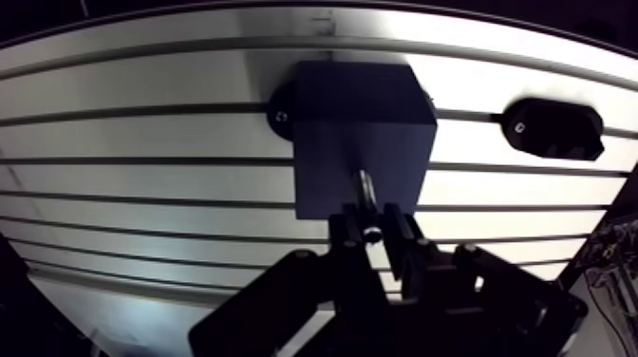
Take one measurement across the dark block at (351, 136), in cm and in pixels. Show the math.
Physical span ~ 7.6 cm
Edge pixels: (290, 141), (436, 131)
Span in pixels = sqrt((436 - 290)**2 + (141 - 131)**2) = 146 px
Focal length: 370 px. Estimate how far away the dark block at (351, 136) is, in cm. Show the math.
Distance from the camera = focal length * physical span / span in pixels = 370 * 7.6 / 146 = 19.3 cm
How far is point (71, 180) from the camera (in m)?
0.313
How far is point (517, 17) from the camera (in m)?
0.198
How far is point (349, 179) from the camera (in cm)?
20.3
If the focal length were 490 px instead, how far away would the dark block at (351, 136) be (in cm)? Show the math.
Distance from the camera = focal length * physical span / span in pixels = 490 * 7.6 / 146 = 25.5 cm
